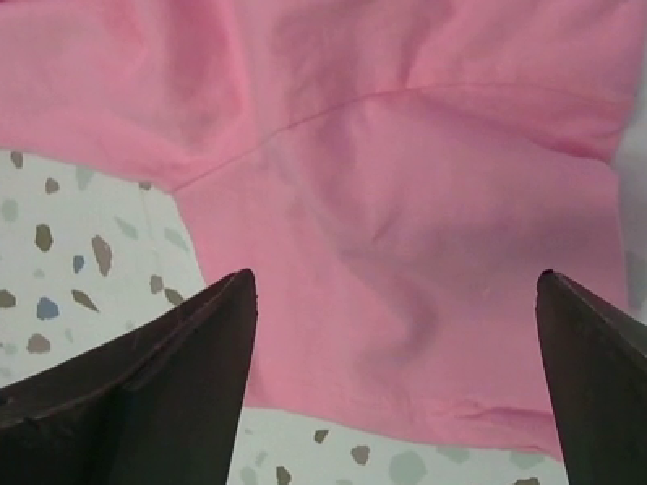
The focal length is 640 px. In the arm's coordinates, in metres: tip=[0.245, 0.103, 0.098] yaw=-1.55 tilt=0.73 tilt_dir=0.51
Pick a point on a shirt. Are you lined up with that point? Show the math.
Shirt: pixel (355, 55)
Going straight down, the gripper lands at: (486, 210)
Error right in the image ≈ -0.050 m
Error up in the image ≈ 0.052 m
Image right, in the arm's axes = (cos(yaw), sin(yaw)) = (cos(-1.55), sin(-1.55)) = (0.021, -1.000)
Image up, in the arm's axes = (-sin(yaw), cos(yaw)) = (1.000, 0.021)
Move = error right × image right + error up × image up = -0.050 × (0.021, -1.000) + 0.052 × (1.000, 0.021) = (0.051, 0.051) m
New position = tip + move = (0.245, 0.103) + (0.051, 0.051) = (0.296, 0.154) m
Distance to move = √(0.051² + 0.051²) = 0.072 m
Lined up (within 0.02 m)? 0.072 ≥ 0.02, so no
